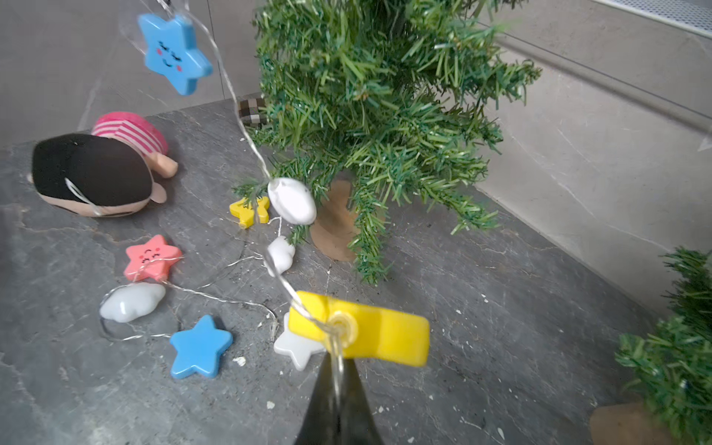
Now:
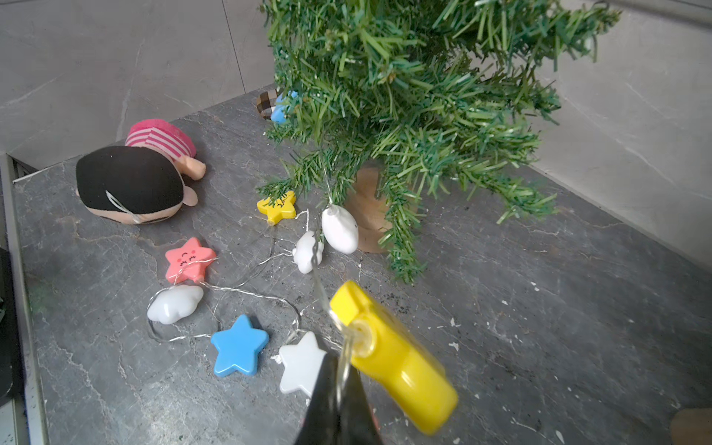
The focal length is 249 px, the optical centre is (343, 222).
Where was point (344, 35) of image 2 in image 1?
[326, 55]
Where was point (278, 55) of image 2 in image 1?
[264, 66]
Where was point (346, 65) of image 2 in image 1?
[327, 81]
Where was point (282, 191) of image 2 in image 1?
[257, 193]
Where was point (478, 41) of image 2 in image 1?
[438, 77]
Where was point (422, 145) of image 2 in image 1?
[389, 159]
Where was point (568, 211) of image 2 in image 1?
[513, 234]
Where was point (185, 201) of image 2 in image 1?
[153, 198]
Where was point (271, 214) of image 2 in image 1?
[243, 217]
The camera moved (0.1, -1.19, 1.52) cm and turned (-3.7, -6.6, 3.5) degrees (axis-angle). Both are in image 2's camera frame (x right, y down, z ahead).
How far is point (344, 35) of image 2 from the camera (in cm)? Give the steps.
In image 1: (326, 55)
Lens distortion: small, but non-square pixels can throw off triangulation
Depth ~ 13.2 cm
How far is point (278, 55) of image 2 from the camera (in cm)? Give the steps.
In image 1: (264, 66)
Lens distortion: small, but non-square pixels can throw off triangulation
Depth ~ 17.0 cm
